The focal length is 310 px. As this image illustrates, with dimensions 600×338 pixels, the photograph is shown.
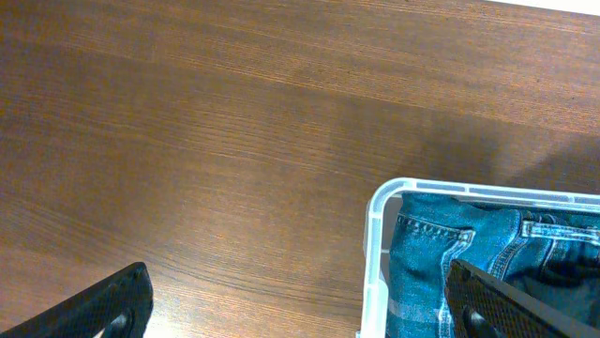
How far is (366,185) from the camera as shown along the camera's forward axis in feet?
1.256

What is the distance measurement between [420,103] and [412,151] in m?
0.061

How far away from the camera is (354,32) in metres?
0.392

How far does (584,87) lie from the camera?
37.3 centimetres

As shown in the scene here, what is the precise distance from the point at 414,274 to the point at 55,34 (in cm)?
54.1

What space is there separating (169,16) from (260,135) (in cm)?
20.5

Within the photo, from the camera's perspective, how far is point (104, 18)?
41.1 cm

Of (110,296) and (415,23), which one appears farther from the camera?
(415,23)

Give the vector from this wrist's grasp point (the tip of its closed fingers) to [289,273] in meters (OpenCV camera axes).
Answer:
(-0.014, 0.097, 0.288)

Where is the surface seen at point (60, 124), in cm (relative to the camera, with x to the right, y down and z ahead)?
(-32.6, -6.2, 40.8)

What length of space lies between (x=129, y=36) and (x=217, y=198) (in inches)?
9.90

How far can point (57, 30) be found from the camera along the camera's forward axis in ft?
1.358

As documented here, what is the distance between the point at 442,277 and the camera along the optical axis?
10.79 inches

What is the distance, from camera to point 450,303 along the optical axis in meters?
0.094

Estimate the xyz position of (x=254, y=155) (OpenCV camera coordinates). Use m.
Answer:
(-0.059, -0.019, 0.392)

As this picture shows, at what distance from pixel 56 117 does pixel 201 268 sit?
0.283 meters

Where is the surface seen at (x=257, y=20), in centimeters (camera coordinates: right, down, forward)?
(-5.7, -19.7, 40.0)

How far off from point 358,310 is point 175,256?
24.2 centimetres

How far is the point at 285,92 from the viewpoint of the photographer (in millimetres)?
393

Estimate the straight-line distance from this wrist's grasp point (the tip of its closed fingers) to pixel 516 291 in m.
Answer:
0.057

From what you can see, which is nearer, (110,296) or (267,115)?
(110,296)

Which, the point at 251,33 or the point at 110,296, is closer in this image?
the point at 110,296

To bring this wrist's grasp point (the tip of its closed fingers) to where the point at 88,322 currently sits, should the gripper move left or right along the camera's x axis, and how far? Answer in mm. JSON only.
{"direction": "left", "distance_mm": 47}

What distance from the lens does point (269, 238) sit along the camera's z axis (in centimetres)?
38.6

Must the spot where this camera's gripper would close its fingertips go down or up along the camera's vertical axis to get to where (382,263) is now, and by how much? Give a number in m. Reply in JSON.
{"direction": "down", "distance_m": 0.056}
